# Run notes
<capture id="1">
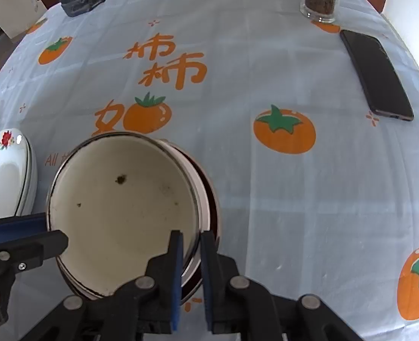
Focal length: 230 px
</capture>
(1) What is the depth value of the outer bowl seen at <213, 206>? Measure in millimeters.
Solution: 139
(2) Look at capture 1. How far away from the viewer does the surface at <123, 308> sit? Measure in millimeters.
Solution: 62
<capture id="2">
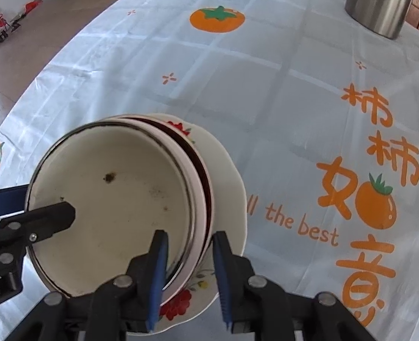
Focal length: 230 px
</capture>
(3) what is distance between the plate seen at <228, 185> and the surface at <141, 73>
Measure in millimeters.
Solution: 209
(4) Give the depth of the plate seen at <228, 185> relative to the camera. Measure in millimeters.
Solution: 166
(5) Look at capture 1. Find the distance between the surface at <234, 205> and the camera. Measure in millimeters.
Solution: 199
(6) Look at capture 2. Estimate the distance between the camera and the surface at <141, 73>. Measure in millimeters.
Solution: 281
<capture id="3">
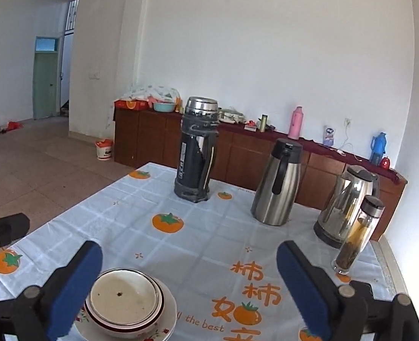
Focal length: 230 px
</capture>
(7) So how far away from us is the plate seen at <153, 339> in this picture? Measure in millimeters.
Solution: 275
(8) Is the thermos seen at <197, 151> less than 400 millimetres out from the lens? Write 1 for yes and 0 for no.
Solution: 0
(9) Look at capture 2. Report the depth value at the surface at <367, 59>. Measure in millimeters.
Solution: 270
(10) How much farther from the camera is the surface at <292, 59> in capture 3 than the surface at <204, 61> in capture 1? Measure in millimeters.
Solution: 2084
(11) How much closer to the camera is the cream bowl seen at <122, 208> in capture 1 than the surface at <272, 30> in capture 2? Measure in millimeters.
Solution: 129
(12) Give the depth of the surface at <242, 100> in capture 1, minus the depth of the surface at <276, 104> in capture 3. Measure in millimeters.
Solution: -2339
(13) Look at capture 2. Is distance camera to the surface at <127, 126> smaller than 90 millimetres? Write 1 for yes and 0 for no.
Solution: 0
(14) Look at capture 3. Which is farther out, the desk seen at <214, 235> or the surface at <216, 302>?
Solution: desk seen at <214, 235>
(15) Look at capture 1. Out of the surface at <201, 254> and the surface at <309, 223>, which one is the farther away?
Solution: surface at <309, 223>
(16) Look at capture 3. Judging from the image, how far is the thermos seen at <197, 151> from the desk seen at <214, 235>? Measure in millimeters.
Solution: 262
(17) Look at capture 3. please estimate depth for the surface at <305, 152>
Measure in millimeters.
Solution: 2205
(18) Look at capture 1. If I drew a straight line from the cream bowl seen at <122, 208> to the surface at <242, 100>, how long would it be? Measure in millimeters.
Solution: 162
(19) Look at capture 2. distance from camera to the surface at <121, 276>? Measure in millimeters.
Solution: 75
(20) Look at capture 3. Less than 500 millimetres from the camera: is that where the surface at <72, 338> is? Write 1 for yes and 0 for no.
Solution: 1
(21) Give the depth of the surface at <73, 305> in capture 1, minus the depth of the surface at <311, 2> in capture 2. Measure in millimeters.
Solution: -285
